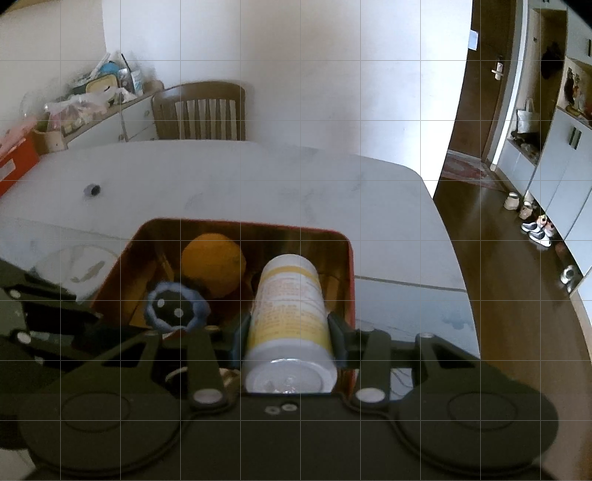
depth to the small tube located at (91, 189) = 37.6 cm
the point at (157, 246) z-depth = 24.1 cm
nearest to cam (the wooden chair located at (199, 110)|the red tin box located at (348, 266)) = The red tin box
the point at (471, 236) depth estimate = 145.4 cm
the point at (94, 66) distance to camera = 82.8 cm
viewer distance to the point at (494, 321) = 102.5 cm
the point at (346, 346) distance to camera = 10.1 cm
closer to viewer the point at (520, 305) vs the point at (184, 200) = The point at (184, 200)
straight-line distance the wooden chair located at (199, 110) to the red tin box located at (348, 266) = 113.8 cm
